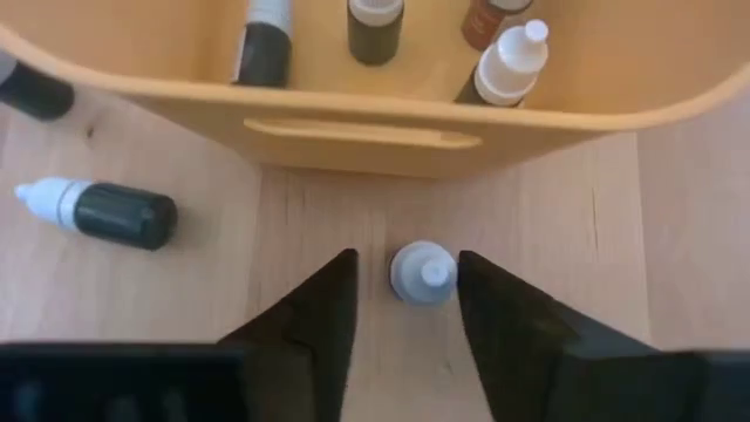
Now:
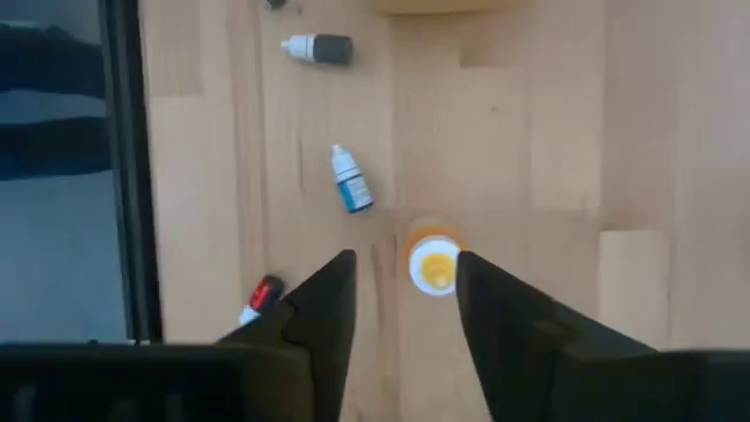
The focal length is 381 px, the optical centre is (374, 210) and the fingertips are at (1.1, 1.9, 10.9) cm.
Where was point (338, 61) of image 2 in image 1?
[132, 238]
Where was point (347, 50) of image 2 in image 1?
[154, 222]
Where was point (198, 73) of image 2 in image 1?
out of view
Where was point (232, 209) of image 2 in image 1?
out of view
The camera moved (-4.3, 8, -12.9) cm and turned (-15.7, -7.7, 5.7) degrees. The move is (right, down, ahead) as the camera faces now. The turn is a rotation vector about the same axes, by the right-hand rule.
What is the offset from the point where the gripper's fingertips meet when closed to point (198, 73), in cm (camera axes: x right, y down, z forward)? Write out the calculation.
Match in image 1: out of view, so can't triangulate
Estimated depth: about 28.2 cm
Right of the camera = (x - centre x) * depth / focal length = (198 - 374) * 28.2 / 381 = -13.0 cm
Down from the camera = (y - centre y) * depth / focal length = (73 - 210) * 28.2 / 381 = -10.1 cm
From the fingertips = (right, down, depth) - fingertips = (-13.0, -10.1, 28.2) - (1.1, 1.9, 10.9) = (-14.1, -12.0, 17.3) cm
If I closed now, would that point be between the fingertips? no
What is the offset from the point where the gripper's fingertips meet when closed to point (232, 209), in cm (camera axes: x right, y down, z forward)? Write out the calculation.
Match in image 1: out of view, so can't triangulate
Estimated depth: about 28.7 cm
Right of the camera = (x - centre x) * depth / focal length = (232 - 374) * 28.7 / 381 = -10.7 cm
Down from the camera = (y - centre y) * depth / focal length = (209 - 210) * 28.7 / 381 = -0.1 cm
From the fingertips = (right, down, depth) - fingertips = (-10.7, -0.1, 28.7) - (1.1, 1.9, 10.9) = (-11.8, -2.0, 17.8) cm
If I closed now, would that point be between the fingertips? no
